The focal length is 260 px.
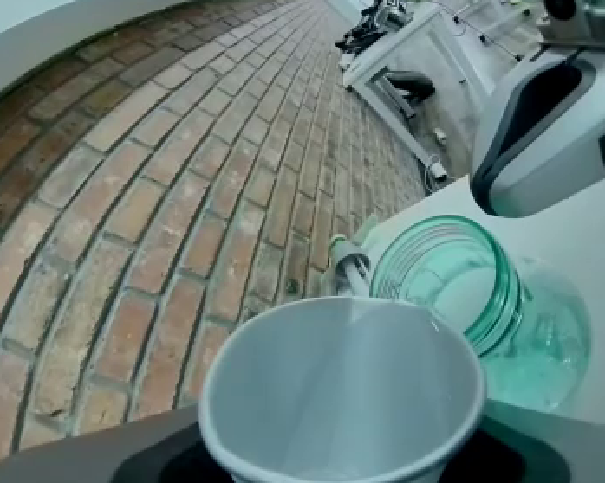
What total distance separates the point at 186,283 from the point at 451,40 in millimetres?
1520

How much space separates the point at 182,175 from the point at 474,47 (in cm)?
277.5

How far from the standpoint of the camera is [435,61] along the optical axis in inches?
86.57

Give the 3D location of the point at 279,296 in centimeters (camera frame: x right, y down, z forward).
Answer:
(-4.2, 10.1, 47.3)

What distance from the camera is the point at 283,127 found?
2.441ft

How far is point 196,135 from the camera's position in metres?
0.524

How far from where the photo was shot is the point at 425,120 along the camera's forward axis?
185.4 centimetres

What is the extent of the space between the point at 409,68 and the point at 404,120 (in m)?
1.222

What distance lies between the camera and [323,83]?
3.717 ft

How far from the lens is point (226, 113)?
0.615m

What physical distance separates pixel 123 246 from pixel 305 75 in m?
1.041

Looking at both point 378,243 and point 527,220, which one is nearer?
point 527,220

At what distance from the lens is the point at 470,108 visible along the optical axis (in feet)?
4.970

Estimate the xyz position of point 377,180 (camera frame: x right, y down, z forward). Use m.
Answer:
(0.290, -0.246, 1.006)

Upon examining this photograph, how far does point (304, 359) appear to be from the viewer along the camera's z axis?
98 millimetres

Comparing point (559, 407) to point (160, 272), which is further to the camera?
point (160, 272)

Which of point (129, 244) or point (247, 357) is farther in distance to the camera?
point (129, 244)

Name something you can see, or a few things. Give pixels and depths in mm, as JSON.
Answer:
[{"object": "brick-patterned floor", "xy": [101, 264], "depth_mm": 316}]
